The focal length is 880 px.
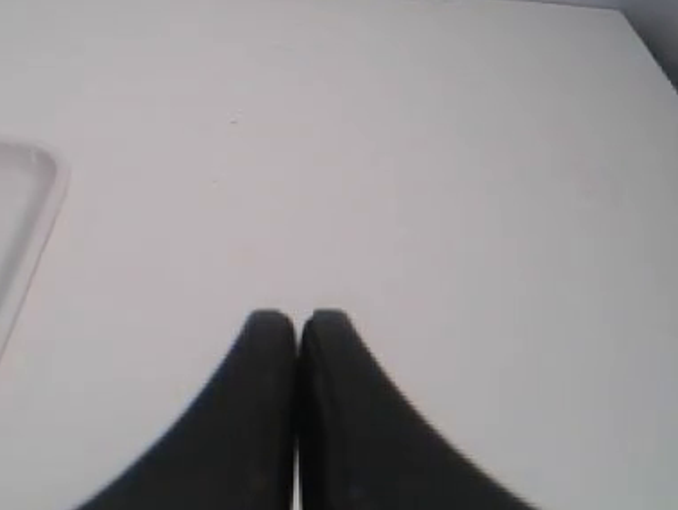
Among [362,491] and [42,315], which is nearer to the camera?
[362,491]

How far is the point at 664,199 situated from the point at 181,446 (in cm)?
46.9

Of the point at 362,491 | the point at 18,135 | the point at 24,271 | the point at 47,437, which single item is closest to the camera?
the point at 362,491

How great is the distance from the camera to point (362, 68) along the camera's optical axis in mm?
586

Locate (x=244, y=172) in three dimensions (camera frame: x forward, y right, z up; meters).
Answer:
(0.470, -0.051, 0.044)

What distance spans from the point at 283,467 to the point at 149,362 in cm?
28.1

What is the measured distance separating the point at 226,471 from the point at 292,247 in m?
0.350

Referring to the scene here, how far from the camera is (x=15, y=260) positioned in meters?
0.392

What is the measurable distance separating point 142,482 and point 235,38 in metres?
0.553

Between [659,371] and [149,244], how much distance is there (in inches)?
9.19

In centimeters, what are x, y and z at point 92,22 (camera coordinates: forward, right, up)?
(58.9, -17.0, 16.0)

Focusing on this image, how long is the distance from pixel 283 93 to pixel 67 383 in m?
0.261

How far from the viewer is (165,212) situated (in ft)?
1.427

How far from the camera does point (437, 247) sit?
0.442 metres

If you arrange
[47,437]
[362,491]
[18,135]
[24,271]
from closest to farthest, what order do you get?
1. [362,491]
2. [47,437]
3. [24,271]
4. [18,135]

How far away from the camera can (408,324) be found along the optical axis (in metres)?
0.396

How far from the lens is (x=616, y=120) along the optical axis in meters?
0.573

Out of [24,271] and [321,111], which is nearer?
[24,271]

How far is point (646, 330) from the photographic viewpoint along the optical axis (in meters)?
0.417

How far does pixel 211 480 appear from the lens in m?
0.076

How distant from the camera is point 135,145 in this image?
478 millimetres

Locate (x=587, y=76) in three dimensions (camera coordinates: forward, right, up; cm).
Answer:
(62.0, 17.3, 12.5)
